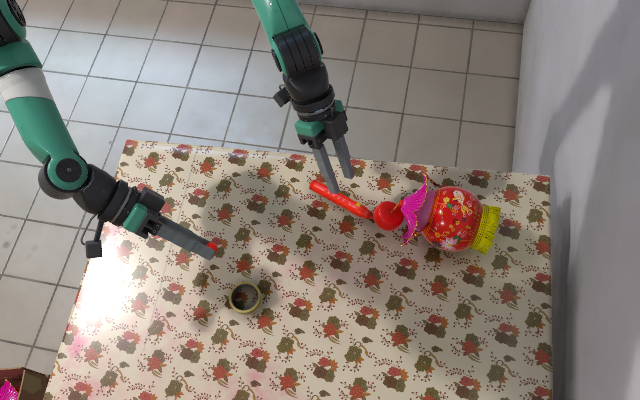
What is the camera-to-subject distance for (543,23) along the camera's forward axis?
175.7cm

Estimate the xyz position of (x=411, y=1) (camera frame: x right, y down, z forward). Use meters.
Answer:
(0.337, -0.731, 2.208)

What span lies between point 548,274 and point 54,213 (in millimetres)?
1645

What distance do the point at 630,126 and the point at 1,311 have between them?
185.5 cm

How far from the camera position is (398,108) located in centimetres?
209.4

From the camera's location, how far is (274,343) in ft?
3.361

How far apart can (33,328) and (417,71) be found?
1541 millimetres

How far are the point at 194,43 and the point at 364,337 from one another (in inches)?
64.18

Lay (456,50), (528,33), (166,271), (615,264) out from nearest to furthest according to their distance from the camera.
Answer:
(615,264) → (166,271) → (528,33) → (456,50)

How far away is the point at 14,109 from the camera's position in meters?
0.851

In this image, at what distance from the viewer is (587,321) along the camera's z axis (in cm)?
92.5

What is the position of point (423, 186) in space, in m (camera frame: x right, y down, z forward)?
(0.175, -0.023, 1.016)

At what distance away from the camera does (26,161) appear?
2.140 m

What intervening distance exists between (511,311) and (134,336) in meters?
0.652

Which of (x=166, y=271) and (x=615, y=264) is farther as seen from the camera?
(x=166, y=271)

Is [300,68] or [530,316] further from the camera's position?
[530,316]

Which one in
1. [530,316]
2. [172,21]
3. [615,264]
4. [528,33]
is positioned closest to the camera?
[615,264]

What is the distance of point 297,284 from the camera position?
1065 mm

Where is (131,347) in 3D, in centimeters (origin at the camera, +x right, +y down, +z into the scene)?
(-32.8, 25.7, 104.4)

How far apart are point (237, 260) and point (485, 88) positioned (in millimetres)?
1337

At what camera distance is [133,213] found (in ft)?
2.927

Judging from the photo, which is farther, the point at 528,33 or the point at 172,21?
the point at 172,21

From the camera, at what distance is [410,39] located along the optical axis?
221.5cm
